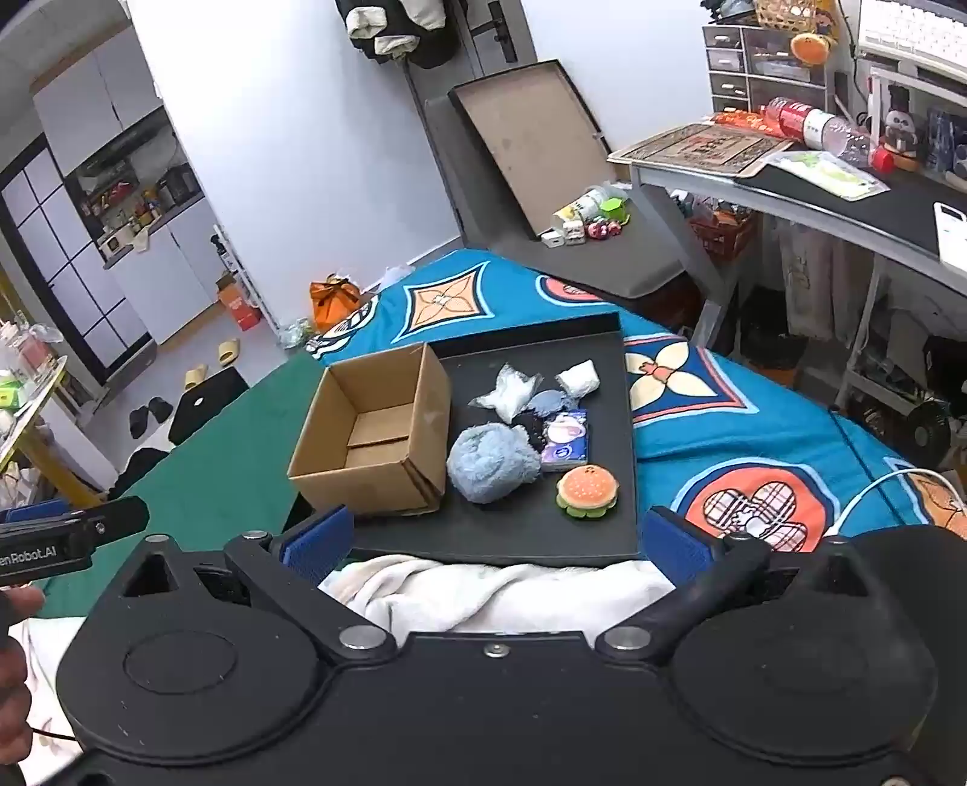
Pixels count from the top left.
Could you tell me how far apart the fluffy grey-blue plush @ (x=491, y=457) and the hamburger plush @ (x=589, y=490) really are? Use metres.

Close to 0.099 metres.

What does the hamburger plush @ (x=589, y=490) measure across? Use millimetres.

Maybe 58 millimetres.

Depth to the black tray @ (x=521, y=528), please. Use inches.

I'd estimate 17.3 inches.

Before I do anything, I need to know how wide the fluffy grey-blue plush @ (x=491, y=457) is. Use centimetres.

Around 8.7 centimetres across.

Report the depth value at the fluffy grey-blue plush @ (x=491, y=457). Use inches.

The camera is 17.0 inches from the fluffy grey-blue plush @ (x=491, y=457).

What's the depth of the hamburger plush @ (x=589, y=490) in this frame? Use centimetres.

I'd estimate 41.6 centimetres.

